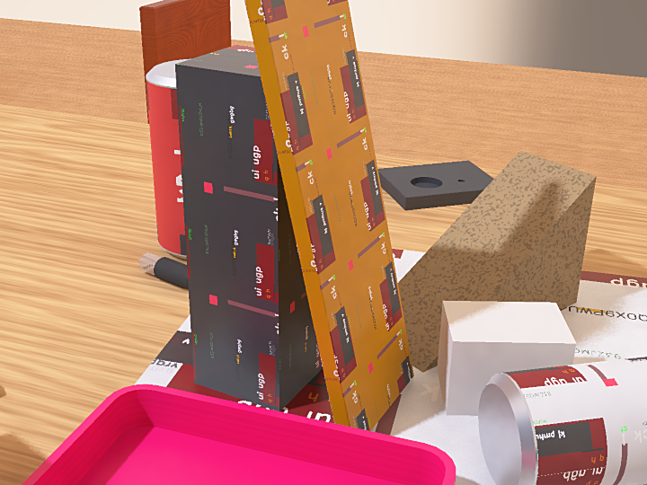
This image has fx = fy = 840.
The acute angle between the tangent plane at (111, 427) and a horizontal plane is 90 degrees.
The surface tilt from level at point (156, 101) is 90 degrees.
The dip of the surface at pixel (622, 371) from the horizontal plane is 1 degree.
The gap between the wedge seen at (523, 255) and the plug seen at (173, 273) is 0.108 metres.
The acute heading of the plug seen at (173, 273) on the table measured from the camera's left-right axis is 36 degrees.
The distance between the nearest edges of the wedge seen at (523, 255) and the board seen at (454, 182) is 0.115 metres.
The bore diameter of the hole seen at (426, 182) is 0.026 metres.
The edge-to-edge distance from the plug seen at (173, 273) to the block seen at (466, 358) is 0.166 metres.
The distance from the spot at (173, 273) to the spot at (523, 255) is 0.212 metres.
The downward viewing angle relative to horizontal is 25 degrees.
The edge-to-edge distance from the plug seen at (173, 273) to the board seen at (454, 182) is 0.190 metres.
